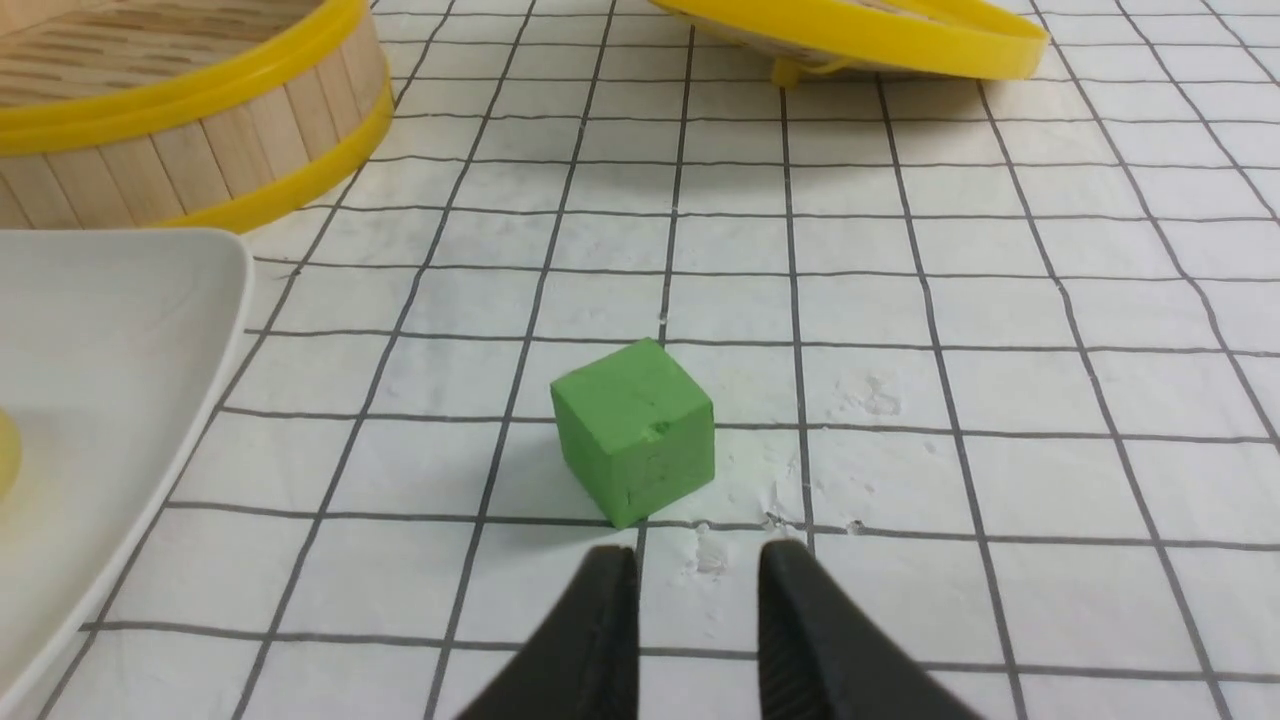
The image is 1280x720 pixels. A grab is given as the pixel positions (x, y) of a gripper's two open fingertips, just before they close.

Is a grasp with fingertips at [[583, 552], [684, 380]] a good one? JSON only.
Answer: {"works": true}

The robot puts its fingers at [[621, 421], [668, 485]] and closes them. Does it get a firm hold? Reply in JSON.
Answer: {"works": false, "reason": "too_narrow"}

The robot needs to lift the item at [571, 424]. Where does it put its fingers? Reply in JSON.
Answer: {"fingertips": [[521, 542], [695, 364]]}

